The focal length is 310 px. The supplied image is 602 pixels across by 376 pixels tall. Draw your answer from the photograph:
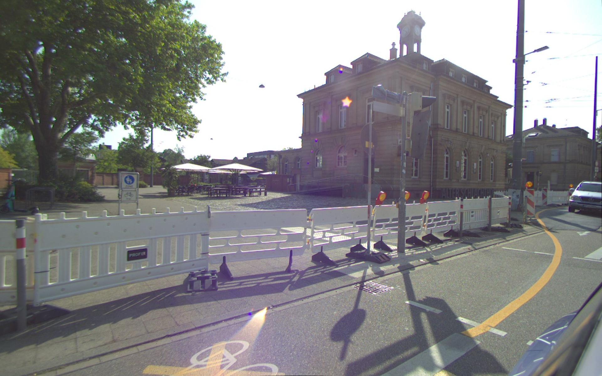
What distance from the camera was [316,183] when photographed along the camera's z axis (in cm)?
3166

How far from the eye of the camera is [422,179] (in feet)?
85.9

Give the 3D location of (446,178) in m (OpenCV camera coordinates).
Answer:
(13.15, -0.48, 27.41)

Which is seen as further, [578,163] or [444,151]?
[578,163]

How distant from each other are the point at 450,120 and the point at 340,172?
10.9 m

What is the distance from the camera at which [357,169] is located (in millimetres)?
27000

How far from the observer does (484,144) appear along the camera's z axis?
3145 cm

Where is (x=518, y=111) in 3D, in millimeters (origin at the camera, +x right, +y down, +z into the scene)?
(12718, -4010, 17842)

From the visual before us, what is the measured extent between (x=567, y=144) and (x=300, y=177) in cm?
4966

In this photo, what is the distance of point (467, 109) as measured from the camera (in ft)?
99.0

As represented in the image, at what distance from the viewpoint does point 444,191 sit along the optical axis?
2637 centimetres

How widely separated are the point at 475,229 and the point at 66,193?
21.2 m

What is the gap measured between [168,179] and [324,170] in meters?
14.6

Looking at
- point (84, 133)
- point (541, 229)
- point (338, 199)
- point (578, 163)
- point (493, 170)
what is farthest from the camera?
point (578, 163)

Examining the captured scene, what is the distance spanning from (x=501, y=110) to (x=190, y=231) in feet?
132

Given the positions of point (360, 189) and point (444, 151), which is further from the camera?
point (444, 151)

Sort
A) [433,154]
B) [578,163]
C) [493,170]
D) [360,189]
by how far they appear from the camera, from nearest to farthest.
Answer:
[360,189] < [433,154] < [493,170] < [578,163]

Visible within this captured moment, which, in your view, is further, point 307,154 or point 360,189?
point 307,154

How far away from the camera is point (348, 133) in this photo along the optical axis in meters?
27.8

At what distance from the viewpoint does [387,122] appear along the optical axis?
79.6ft

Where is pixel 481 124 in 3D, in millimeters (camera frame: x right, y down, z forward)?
(18851, -5872, 31736)

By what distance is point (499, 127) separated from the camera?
34905 millimetres

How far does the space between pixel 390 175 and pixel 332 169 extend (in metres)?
6.69
